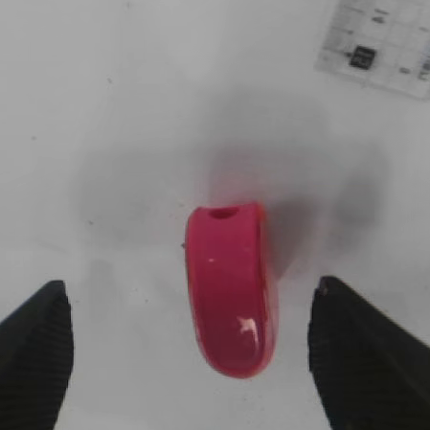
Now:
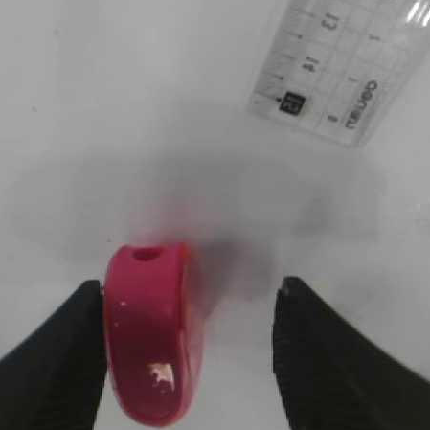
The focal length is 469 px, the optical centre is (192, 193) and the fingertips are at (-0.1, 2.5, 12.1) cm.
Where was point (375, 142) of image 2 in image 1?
out of view
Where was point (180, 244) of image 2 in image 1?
[253, 203]
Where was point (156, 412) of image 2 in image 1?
[241, 364]
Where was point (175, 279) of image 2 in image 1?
[253, 235]
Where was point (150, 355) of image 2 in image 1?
[233, 311]
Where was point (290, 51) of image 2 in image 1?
[358, 4]
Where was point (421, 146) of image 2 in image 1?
out of view
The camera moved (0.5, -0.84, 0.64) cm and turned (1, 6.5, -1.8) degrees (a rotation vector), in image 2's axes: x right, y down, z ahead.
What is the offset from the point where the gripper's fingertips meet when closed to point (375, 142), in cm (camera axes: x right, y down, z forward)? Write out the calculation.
In image 1: out of view, so can't triangulate
Estimated depth ≈ 11.9 cm
Right of the camera = (x − centre x) × depth ÷ focal length = (375 − 192) × 11.9 ÷ 469 = 4.6 cm
Down from the camera = (y − centre y) × depth ÷ focal length = (142 − 193) × 11.9 ÷ 469 = -1.3 cm
Offset = (right, down, depth) − fingertips = (4.6, -1.3, 11.9) − (-0.1, 2.5, 12.1) = (4.7, -3.8, -0.2) cm
If I closed now, would that point be between the fingertips? no
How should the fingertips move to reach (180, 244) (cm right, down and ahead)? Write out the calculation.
In image 1: (253, 203)
Lens distortion: small
Without the rotation = (253, 203) rotated by (-1, -6.5, 1.8) degrees = (199, 212)
Disparity in y = 212 − 244 = -32 px
Pixels from centre = 212 − 193 = 19 px
Depth = (focal length × move down − pixels from centre × move ahead) ÷ disparity = (469 × (-0.84) − 19 × 0.64) ÷ (-32) = (-393.96 − 12.16) ÷ (-32) = -406.12 ÷ (-32) = 12.7 cm
Right of the camera = (x − centre x) × depth ÷ focal length = (180 − 192) × 12.7 ÷ 469 = -0.3 cm
Down from the camera = (y − centre y) × depth ÷ focal length = (244 − 193) × 12.7 ÷ 469 = 1.4 cm
Offset = (right, down, depth) − fingertips = (-0.3, 1.4, 12.7) − (-0.1, 2.5, 12.1) = (-0.2, -1.1, 0.6) cm
If I closed now, would that point be between the fingertips? maybe
